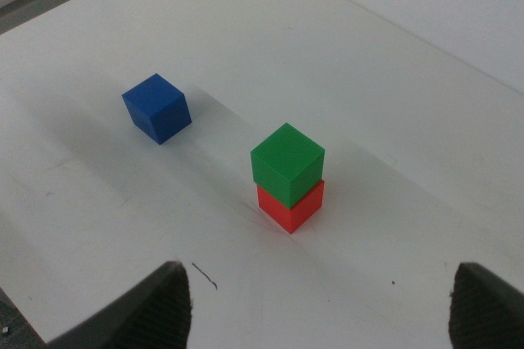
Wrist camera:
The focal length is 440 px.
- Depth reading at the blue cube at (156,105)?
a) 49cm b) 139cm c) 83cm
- a)
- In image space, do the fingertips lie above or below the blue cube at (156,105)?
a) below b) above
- a)
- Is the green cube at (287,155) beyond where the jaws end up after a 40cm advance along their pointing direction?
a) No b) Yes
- a)
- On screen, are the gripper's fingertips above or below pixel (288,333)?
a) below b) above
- b)
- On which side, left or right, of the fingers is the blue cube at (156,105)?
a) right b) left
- b)
